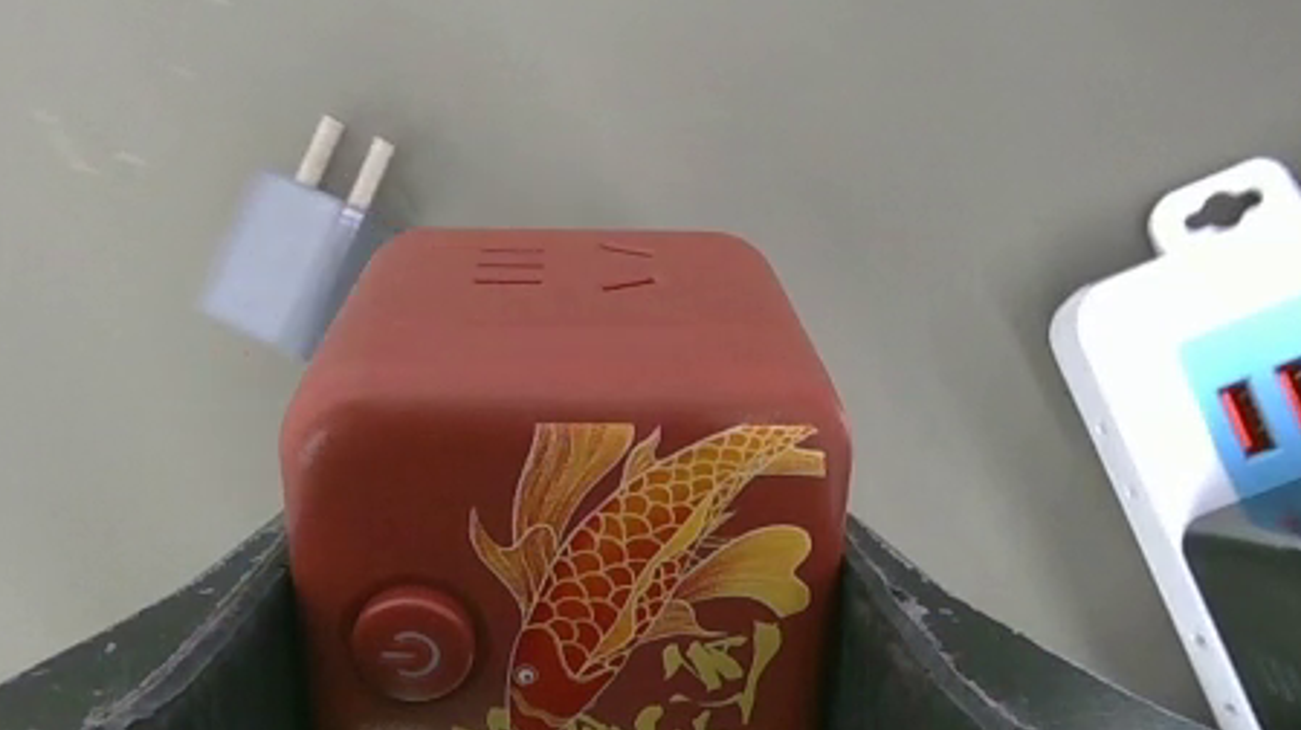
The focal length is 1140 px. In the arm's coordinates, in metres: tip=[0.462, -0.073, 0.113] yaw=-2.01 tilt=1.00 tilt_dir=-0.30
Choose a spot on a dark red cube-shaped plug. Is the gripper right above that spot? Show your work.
Dark red cube-shaped plug: pixel (566, 444)
Where the gripper would land: (574, 528)
Error right in the image ≈ 0.008 m
Error up in the image ≈ 0.009 m
Image right, in the arm's axes = (cos(yaw), sin(yaw)) = (cos(-2.01), sin(-2.01)) = (-0.425, -0.905)
Image up, in the arm's axes = (-sin(yaw), cos(yaw)) = (0.905, -0.425)
Move = error right × image right + error up × image up = 0.008 × (-0.425, -0.905) + 0.009 × (0.905, -0.425) = (0.005, -0.011) m
Goal = tip + move = (0.462, -0.073) + (0.005, -0.011) = (0.467, -0.084) m
Length of the move = √(0.005² + (-0.011)²) = 0.012 m
Lined up (within 0.02 m)? 0.012 < 0.02, so yes
